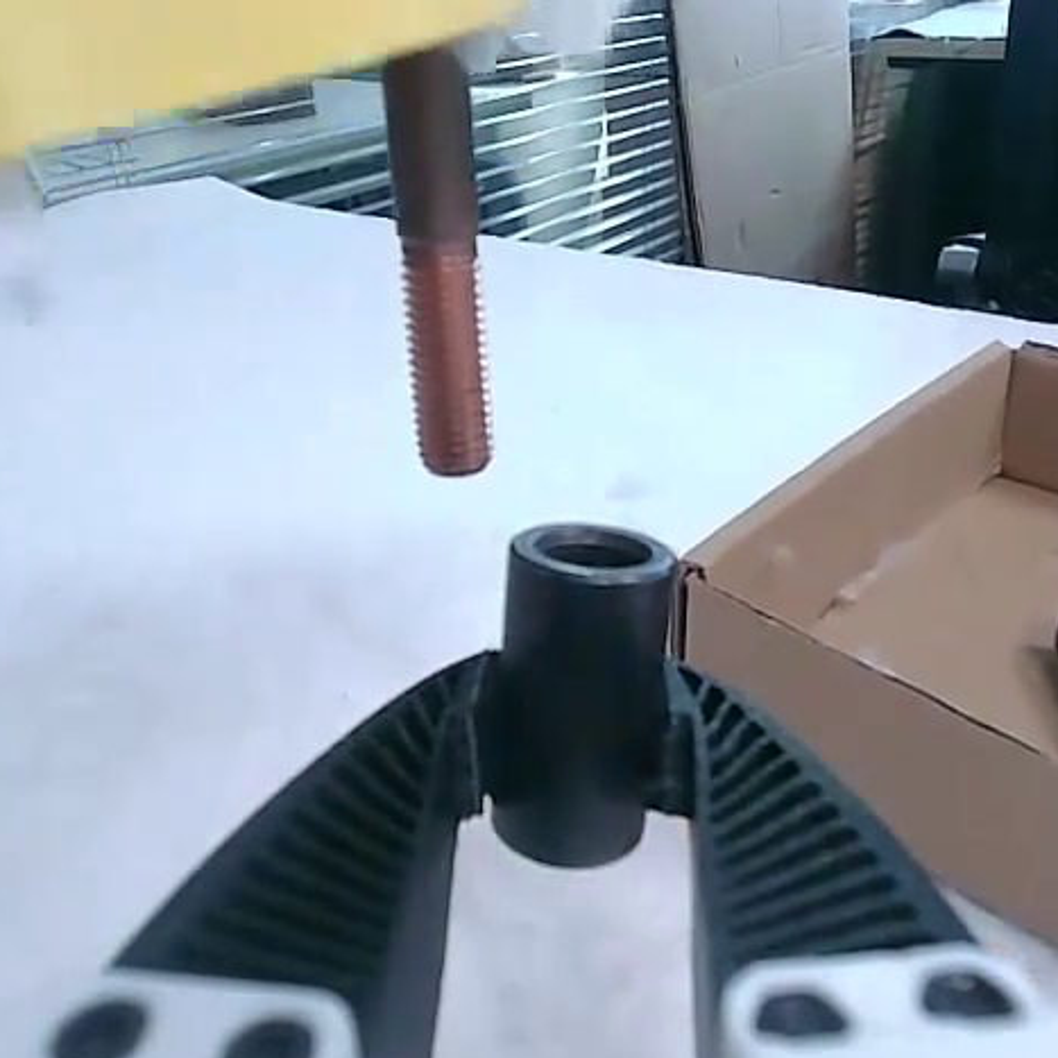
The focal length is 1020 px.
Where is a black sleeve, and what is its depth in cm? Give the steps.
Location: (585, 683)
Edge pixels: (560, 866), (587, 523)
Size in the image = sqrt((587 - 560)**2 + (866 - 523)**2) = 344 px
Real size ~ 4.2 cm
Depth = focal length * real size / size in the image = 1020 * 4.2 / 344 = 12.5 cm
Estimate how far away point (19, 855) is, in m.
0.204
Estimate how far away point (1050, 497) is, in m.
0.298
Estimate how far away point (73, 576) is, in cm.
29.9
